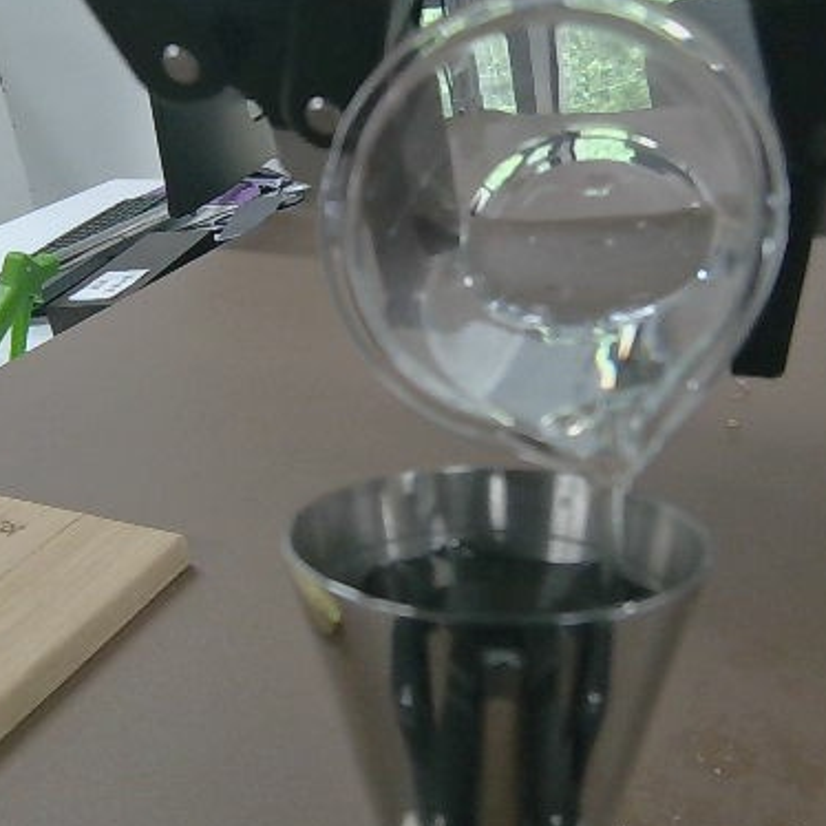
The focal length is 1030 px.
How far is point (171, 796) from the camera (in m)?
0.36
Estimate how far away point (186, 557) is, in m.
0.48
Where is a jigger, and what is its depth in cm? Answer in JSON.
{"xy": [515, 641], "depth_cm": 9.4}
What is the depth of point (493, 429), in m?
0.12
